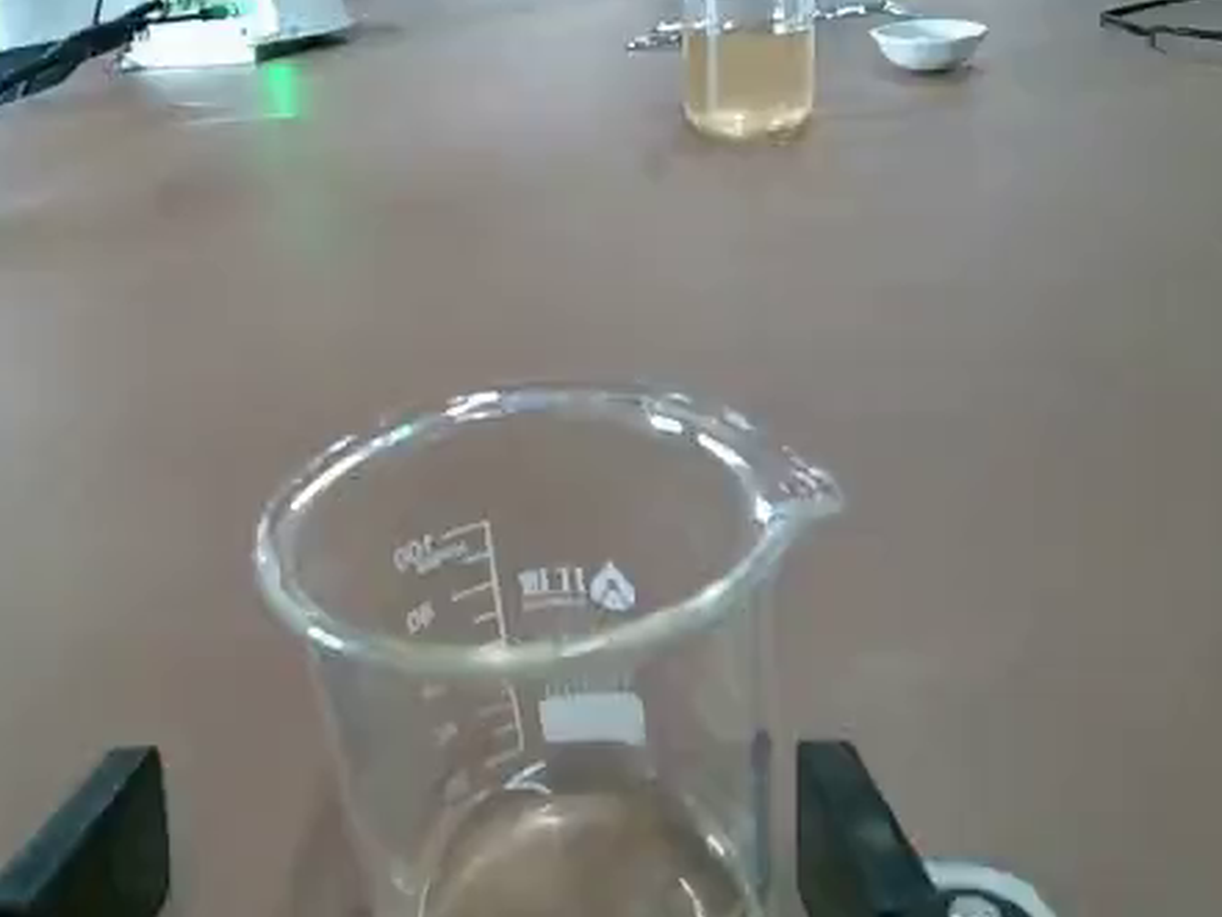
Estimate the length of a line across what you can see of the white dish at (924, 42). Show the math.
Real size ≈ 5.7 cm
Opposite edges: (879, 45), (976, 45)
Apparent size = 976 - 879 = 97 px
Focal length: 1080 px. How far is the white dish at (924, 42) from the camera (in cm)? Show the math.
Distance from the camera = focal length · real size / apparent size = 1080 · 5.7 / 97 = 63.5 cm
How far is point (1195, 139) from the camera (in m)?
0.48
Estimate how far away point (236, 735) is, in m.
0.19
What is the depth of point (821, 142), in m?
0.54
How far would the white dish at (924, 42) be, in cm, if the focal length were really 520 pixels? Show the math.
Distance from the camera = focal length · real size / apparent size = 520 · 5.7 / 97 = 30.6 cm
